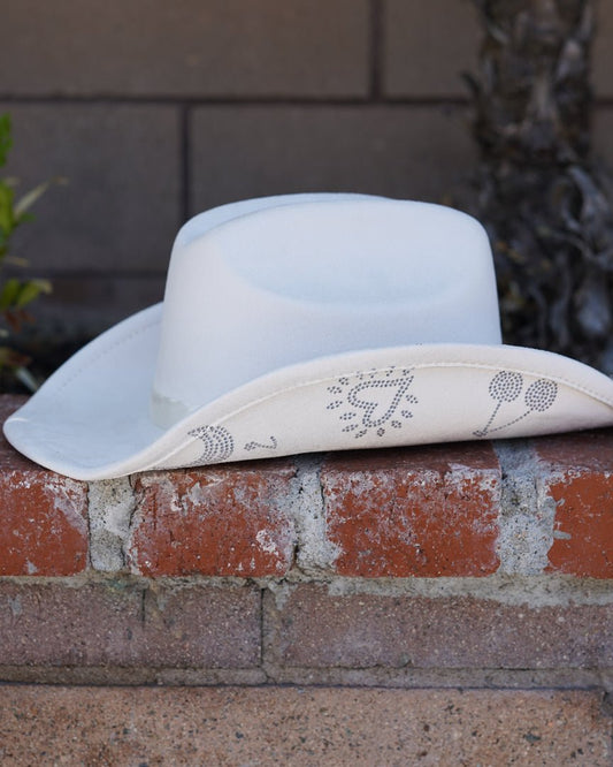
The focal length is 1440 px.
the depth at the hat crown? 78.2 centimeters.
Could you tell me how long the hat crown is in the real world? 18.5 centimeters.
